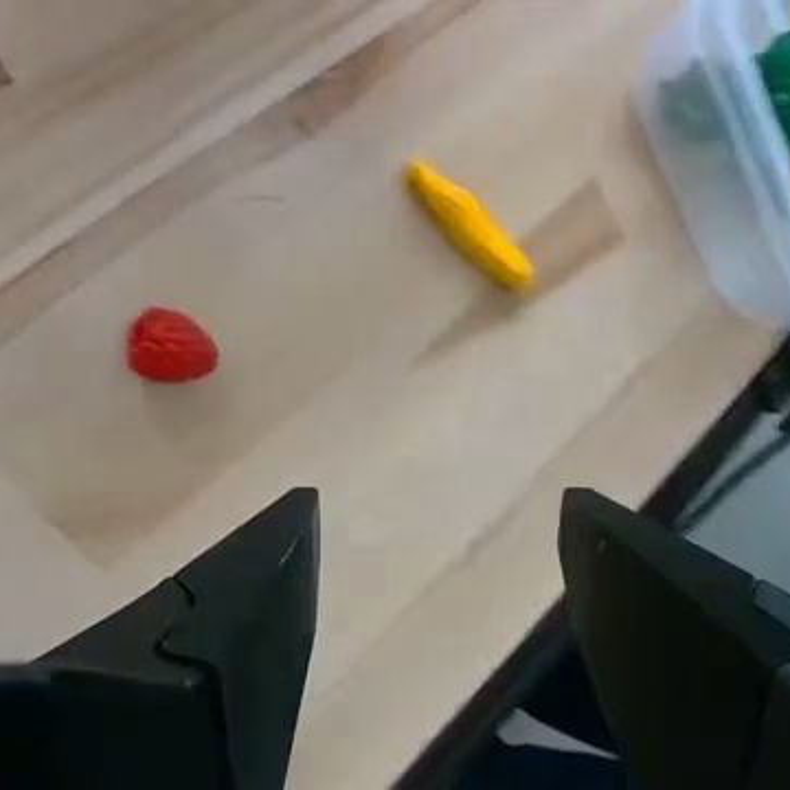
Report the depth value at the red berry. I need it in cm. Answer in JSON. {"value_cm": 21.7}
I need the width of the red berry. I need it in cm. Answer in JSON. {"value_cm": 2.6}
